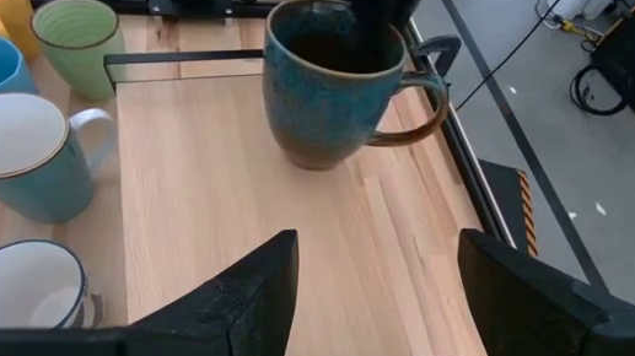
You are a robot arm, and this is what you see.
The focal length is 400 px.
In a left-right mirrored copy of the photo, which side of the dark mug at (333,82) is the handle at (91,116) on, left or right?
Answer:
Right.
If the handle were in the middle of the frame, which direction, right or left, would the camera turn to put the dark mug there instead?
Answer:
Right.
